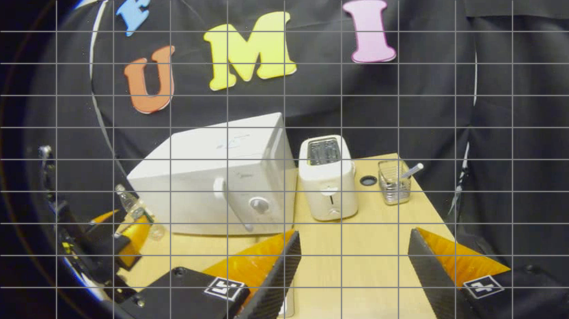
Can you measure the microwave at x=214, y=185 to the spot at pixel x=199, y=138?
They're about 0.244m apart.
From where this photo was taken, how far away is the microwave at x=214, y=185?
Depth: 0.439m.
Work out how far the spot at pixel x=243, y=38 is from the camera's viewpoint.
Approximately 0.731m.
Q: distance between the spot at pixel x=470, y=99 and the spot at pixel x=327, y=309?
It's about 1.024m.
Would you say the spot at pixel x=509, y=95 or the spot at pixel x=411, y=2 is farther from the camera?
The spot at pixel x=411, y=2 sits farther back.
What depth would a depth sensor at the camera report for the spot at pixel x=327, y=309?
Roughly 0.319m from the viewpoint.
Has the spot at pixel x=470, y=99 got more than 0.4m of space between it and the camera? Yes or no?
Yes.
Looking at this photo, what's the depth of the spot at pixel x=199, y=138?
It's 0.619m away.
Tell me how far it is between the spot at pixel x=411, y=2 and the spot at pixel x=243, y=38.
approx 0.684m
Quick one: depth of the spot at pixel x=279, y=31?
The spot at pixel x=279, y=31 sits about 0.709m away.
